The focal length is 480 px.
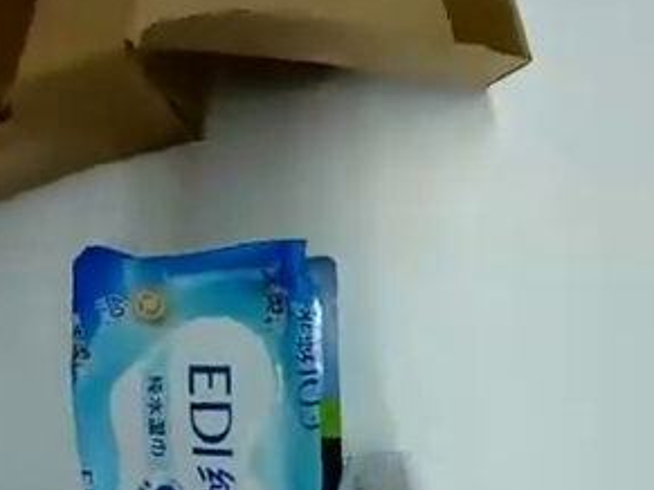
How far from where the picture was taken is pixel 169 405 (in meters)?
0.175

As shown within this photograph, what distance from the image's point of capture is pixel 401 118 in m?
0.229

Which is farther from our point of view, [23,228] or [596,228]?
[23,228]

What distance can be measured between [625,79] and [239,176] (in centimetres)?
21.9

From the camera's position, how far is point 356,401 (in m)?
0.203

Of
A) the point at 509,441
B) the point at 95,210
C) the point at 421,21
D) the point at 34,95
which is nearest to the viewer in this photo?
the point at 34,95

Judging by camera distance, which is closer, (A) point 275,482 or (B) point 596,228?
(A) point 275,482

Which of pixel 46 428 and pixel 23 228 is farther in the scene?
pixel 23 228

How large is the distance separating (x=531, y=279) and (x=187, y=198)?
0.565 ft

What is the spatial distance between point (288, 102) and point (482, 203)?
0.110 metres

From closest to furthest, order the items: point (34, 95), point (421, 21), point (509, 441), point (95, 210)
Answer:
point (34, 95), point (509, 441), point (421, 21), point (95, 210)

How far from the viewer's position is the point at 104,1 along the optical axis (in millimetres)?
159

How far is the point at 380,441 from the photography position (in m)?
0.197

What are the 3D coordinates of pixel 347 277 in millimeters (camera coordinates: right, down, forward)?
(9, 15, 215)

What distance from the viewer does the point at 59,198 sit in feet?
0.810

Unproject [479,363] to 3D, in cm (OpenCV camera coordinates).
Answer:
(6.8, 5.2, 20.0)

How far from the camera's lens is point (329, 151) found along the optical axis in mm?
230

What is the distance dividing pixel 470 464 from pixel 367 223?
121 mm

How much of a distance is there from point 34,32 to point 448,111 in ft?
0.656

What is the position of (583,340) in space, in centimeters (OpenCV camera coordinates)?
(12.0, 4.2, 19.5)

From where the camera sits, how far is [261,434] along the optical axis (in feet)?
0.555

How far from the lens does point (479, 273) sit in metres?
0.208

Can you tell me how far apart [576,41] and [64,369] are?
0.339 metres
